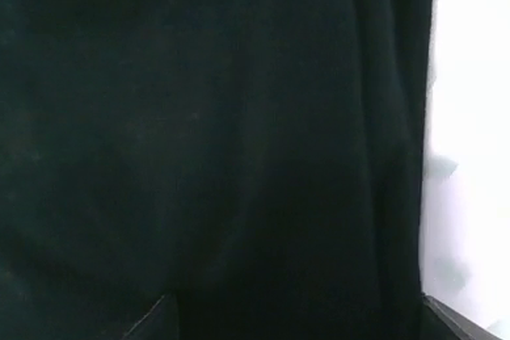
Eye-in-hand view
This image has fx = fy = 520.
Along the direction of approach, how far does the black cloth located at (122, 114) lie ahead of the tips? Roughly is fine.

The black cloth located at (122, 114): 0.03 m.

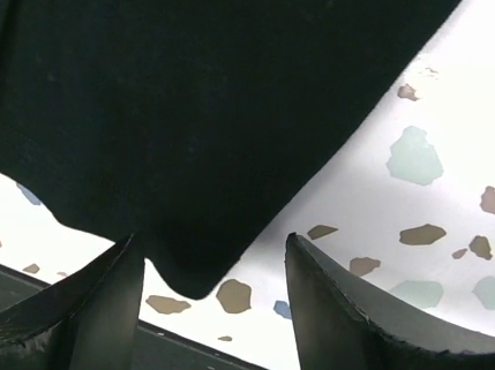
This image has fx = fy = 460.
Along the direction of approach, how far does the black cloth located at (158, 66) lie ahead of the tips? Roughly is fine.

The black cloth located at (158, 66): 0.03 m.

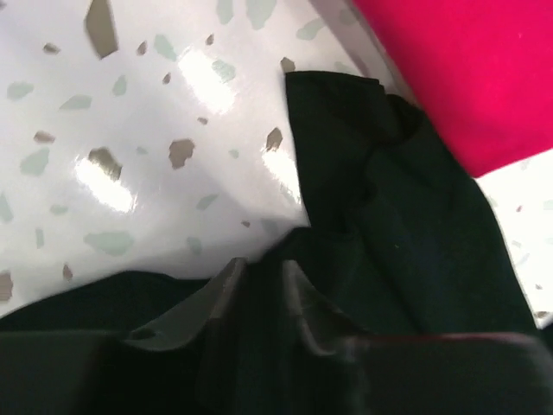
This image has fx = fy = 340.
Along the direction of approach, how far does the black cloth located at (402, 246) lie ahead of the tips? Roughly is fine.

The black cloth located at (402, 246): 0.03 m.

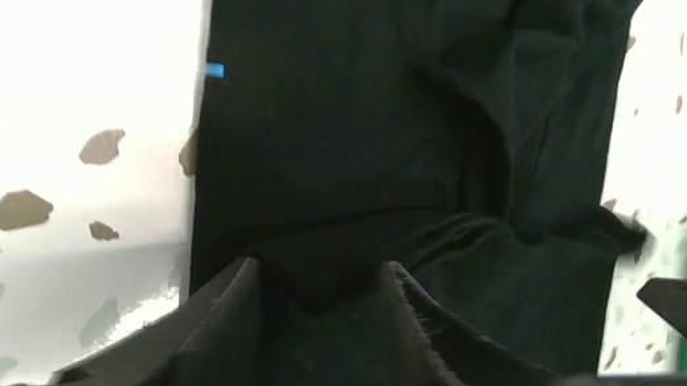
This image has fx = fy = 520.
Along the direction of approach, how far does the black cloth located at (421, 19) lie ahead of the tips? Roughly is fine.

The black cloth located at (421, 19): 0.11 m.

